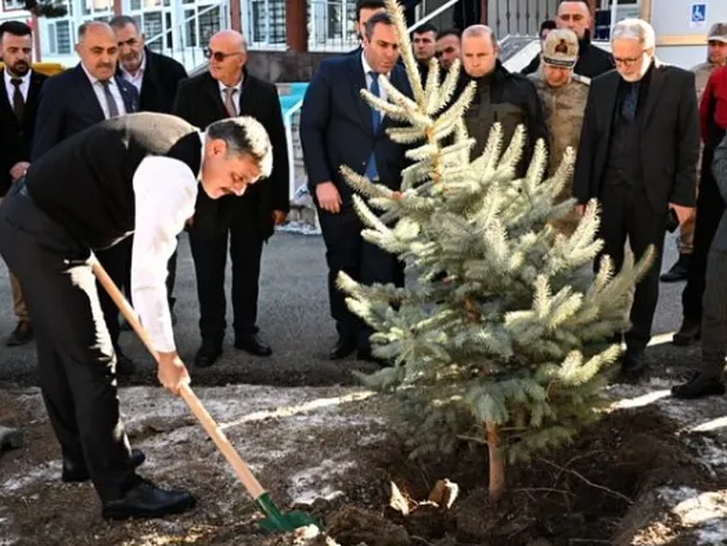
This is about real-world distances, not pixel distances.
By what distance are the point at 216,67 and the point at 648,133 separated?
8.91 feet

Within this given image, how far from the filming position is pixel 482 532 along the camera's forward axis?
3.58m

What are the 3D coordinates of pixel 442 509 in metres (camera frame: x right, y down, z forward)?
(0.34, 1.00, 3.77)

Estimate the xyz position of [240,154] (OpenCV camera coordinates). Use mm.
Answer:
(-437, -420, 3215)

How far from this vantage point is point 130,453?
3988 millimetres

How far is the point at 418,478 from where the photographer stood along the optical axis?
4199mm

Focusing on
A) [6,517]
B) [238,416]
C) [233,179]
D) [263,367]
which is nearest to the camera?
[233,179]

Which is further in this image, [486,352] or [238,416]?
[238,416]

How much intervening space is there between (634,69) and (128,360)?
3.57 m

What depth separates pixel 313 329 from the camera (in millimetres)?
6614

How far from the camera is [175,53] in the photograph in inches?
923

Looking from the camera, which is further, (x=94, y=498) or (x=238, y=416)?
(x=238, y=416)

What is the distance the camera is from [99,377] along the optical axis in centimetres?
378

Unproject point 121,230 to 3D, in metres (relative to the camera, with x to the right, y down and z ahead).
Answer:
(-1.00, -0.17, 3.73)

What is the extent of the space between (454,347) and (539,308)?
0.37 metres

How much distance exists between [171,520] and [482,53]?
3.27 m

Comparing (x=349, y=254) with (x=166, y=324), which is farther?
(x=349, y=254)

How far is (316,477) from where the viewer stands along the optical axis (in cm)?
411

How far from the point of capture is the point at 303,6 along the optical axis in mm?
17569

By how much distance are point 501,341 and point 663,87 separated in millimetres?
2420

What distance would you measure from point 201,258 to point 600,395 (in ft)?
9.92

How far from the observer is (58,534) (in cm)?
373

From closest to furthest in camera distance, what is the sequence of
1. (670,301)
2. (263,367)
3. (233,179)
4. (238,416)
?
1. (233,179)
2. (238,416)
3. (263,367)
4. (670,301)
